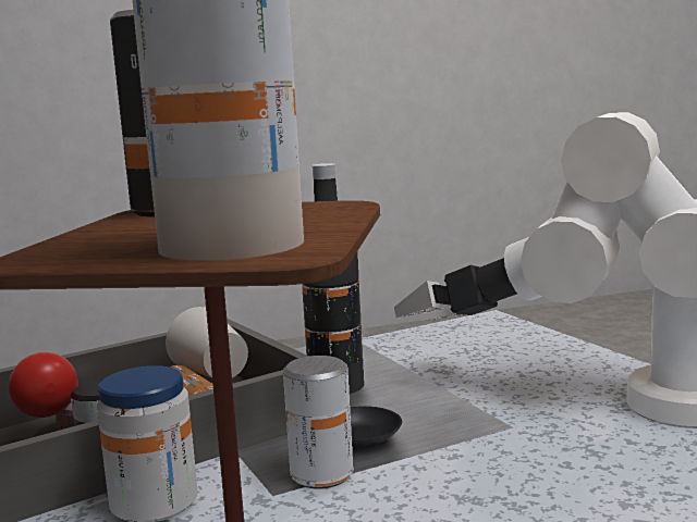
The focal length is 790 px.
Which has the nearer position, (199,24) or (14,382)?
(199,24)

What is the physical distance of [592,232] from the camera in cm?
88.0

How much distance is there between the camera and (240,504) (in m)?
0.51

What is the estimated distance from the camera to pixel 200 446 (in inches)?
34.36

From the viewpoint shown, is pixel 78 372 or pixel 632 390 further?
pixel 78 372

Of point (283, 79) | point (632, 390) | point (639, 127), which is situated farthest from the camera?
point (632, 390)

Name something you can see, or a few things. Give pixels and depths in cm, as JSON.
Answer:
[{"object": "can", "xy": [318, 421], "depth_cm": 78.5}, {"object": "cup", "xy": [194, 344], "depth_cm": 100.6}, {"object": "bowl", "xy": [373, 425], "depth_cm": 93.7}, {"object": "jar", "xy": [147, 444], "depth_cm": 73.5}]

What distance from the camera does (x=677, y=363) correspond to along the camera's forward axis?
91.1cm

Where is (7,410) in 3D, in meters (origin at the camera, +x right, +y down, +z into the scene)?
(-0.425, 0.187, 0.990)

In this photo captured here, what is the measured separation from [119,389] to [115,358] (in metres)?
0.33

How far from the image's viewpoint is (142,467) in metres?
0.74

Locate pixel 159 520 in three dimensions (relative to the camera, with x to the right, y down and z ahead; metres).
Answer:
(-0.180, 0.247, 0.757)

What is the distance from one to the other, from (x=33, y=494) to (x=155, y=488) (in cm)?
13.1

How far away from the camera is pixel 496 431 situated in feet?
3.01

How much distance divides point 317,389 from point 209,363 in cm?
26.0

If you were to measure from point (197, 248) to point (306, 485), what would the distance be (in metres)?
0.48

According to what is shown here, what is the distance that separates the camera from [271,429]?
92.2 centimetres

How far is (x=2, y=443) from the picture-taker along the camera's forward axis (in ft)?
3.10
